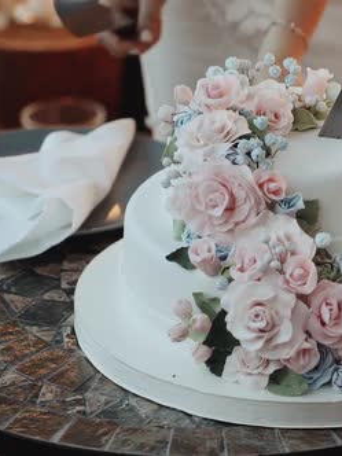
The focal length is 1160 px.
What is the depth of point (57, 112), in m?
2.38
